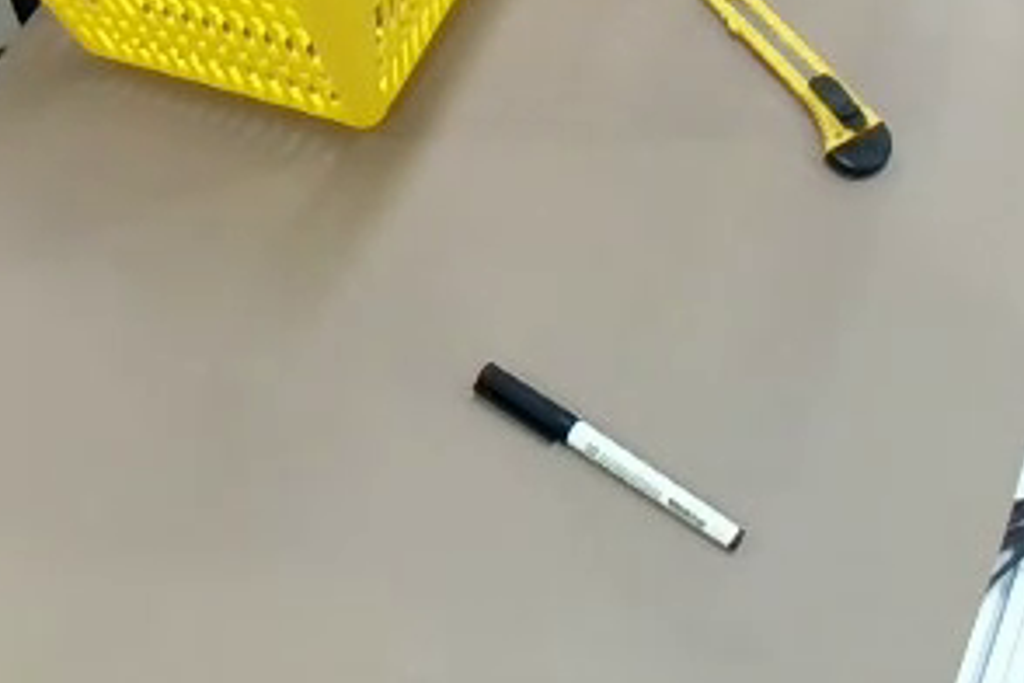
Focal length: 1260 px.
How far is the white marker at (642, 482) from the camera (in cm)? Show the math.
Actual size ≈ 13.7 cm
Endpoints: (479, 373), (737, 545)
Size in pixels = √((737 - 479)² + (545 - 373)²) = 310 px
Depth = focal length × actual size / size in pixels = 1260 × 13.7 / 310 = 55.7 cm
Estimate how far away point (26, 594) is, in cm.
56.5
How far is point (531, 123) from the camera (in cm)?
62.3
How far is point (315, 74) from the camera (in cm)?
57.3
